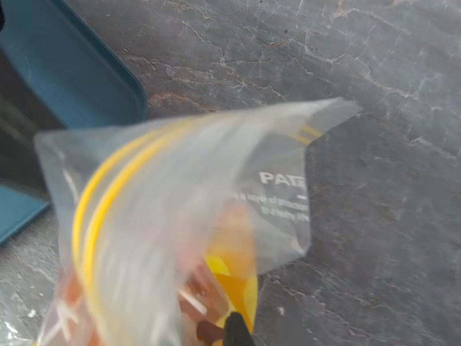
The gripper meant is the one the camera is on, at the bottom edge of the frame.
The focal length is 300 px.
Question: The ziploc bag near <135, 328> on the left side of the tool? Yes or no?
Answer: yes

